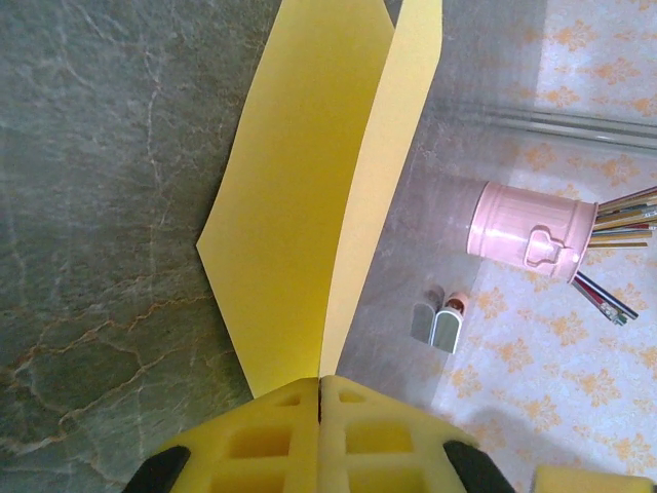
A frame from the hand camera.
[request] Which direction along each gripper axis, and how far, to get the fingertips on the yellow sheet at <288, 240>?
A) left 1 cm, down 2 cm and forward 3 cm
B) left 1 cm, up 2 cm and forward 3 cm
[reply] B) left 1 cm, up 2 cm and forward 3 cm
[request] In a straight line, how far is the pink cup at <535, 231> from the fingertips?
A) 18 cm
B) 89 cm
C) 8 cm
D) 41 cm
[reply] D) 41 cm
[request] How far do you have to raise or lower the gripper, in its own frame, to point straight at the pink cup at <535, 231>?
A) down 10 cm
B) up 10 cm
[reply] A) down 10 cm
